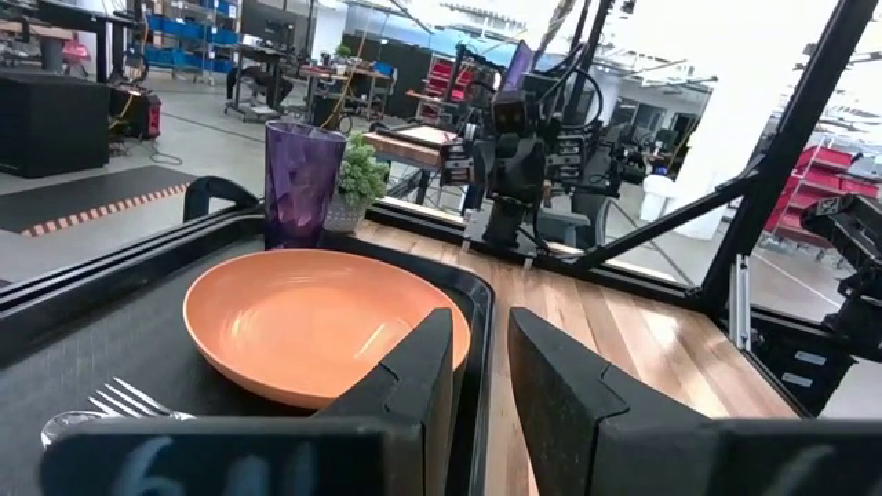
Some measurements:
> What's the left/right, up/down, in/out move that gets the jaws onto the tray located at <97, 331>, in millimeters?
Left 286 mm / down 123 mm / forward 209 mm
> The plate located at <298, 314> sits on which side of the fingers, left or right?
Left
> Camera distance of the cup located at <305, 149>, in millimeters?
About 481 mm
> How far forward, along the gripper's axis, is the plate located at <298, 314> from the tips of the jaws, in millimeters?
About 293 mm
> The cup located at <305, 149>: left or right of the hand?
Left
